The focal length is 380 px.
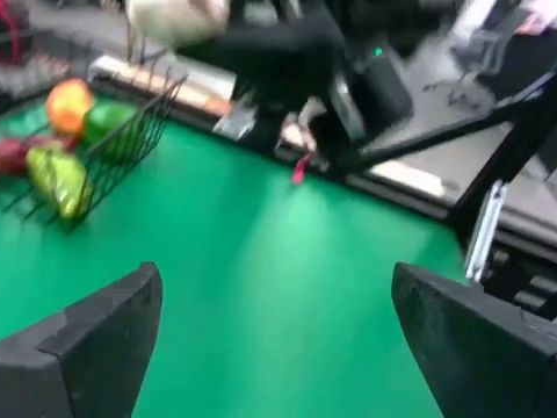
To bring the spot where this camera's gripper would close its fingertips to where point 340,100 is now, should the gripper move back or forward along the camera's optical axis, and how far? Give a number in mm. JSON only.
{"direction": "forward", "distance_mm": 99}

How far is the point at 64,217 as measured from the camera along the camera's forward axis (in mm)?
406

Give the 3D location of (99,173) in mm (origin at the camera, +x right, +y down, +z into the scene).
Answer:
(-242, -48, 487)

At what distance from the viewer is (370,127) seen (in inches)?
8.00

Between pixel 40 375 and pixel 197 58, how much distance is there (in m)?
0.164

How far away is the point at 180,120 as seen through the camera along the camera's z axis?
0.660 meters

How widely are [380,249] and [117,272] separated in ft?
1.173

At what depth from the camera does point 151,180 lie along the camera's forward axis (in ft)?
1.685

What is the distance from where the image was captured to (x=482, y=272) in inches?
23.85

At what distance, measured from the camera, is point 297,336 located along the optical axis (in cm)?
38.8

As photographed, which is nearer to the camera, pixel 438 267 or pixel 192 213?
pixel 192 213

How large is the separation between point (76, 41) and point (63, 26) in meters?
0.298

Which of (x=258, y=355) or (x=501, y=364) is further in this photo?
(x=258, y=355)

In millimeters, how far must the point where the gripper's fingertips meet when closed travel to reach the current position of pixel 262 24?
136

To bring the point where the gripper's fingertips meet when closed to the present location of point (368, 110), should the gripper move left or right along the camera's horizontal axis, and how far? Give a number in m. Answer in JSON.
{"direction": "right", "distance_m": 0.047}

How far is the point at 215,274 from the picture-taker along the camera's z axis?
0.418 meters

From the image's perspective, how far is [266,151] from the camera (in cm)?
66.1

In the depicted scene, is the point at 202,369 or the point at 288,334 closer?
the point at 202,369

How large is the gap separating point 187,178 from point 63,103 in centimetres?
19.9

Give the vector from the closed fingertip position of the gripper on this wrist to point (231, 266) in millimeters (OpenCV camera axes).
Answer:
(-56, 47, 325)

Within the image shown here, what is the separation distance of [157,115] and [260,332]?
1.204ft

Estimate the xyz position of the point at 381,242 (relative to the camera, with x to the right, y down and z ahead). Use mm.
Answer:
(149, 49, 567)

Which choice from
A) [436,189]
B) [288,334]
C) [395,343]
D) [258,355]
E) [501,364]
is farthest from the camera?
[436,189]

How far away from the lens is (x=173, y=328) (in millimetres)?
349

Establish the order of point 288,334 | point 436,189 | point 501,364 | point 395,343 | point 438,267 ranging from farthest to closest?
point 436,189, point 438,267, point 395,343, point 288,334, point 501,364

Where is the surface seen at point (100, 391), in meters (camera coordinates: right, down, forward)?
(-0.034, 0.035, 0.067)

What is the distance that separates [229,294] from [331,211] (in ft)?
0.808
